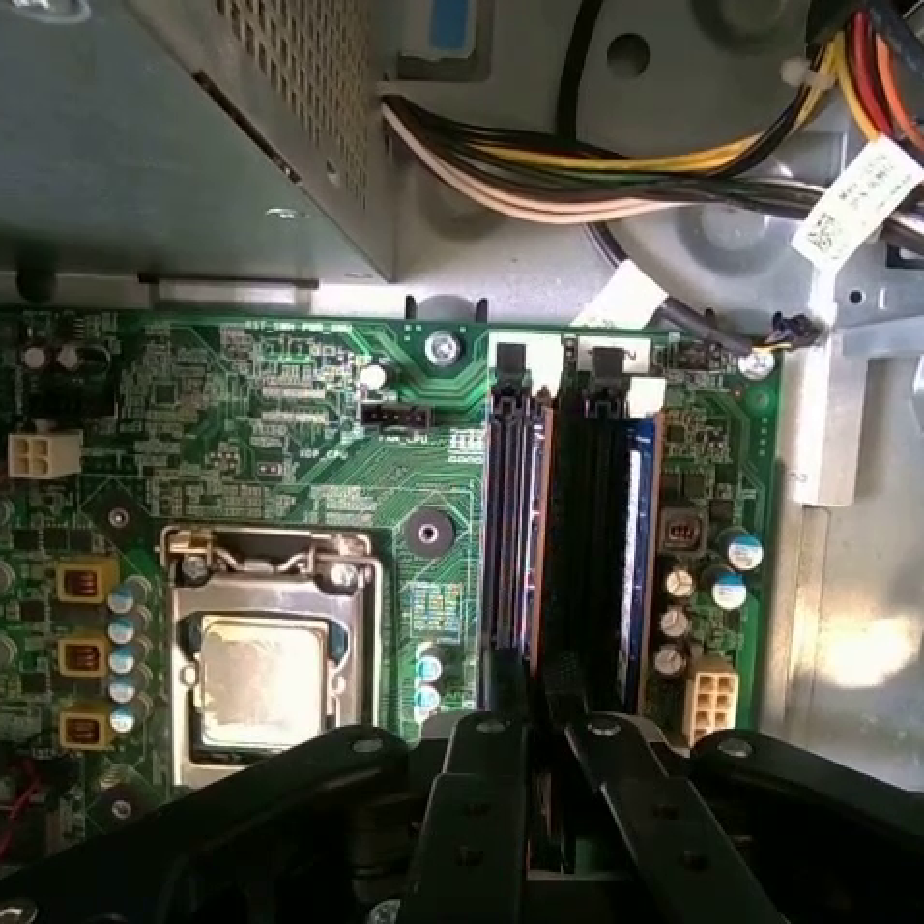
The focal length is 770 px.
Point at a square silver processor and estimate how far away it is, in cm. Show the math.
Pixel: (263, 675)
Endpoints: (258, 748), (265, 619)
Apparent span = √((265 - 258)² + (748 - 619)²) = 129 px
Actual span ≈ 3.2 cm
Distance from the camera = focal length × actual span / apparent span = 770 × 3.2 / 129 = 19.1 cm
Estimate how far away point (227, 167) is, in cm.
8.6
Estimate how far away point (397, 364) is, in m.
0.178
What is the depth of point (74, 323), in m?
0.179
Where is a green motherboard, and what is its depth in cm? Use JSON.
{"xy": [165, 546], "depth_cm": 17.9}
